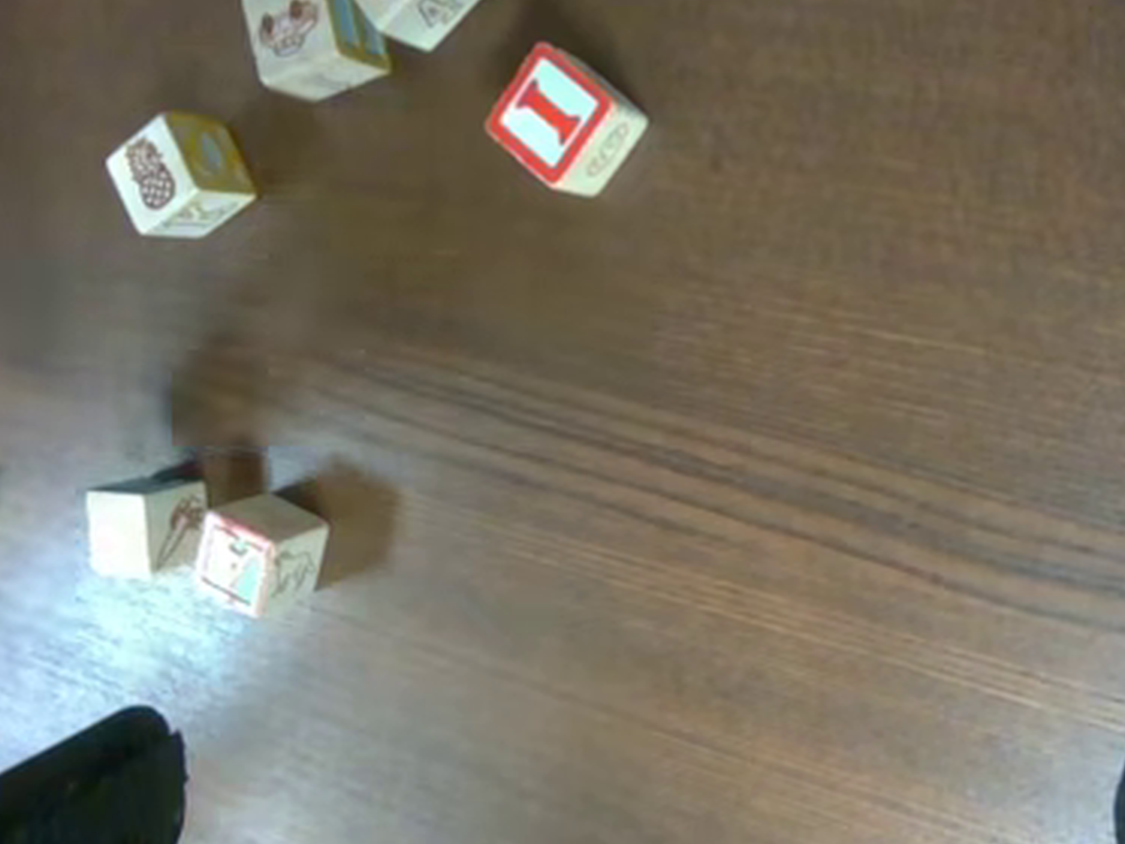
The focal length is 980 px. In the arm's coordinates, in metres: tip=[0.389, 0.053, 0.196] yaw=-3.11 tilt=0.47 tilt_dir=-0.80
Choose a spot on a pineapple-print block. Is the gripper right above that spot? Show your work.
Pineapple-print block: pixel (182, 179)
Going straight down, the gripper lands at: (875, 467)
Offset right in the image ~ -0.224 m
Offset up in the image ~ 0.090 m
Image right, in the arm's axes = (cos(yaw), sin(yaw)) = (cos(-3.11), sin(-3.11)) = (-1.000, -0.032)
Image up, in the arm's axes = (-sin(yaw), cos(yaw)) = (0.032, -1.000)
Move = offset right * image right + offset up * image up = -0.224 * (-1.000, -0.032) + 0.090 * (0.032, -1.000) = (0.227, -0.083) m
New position = tip + move = (0.389, 0.053) + (0.227, -0.083) = (0.616, -0.030) m
Distance to move = sqrt(0.227**2 + (-0.083)**2) = 0.242 m
Lined up (within 0.02 m)? 0.242 >= 0.02, so no
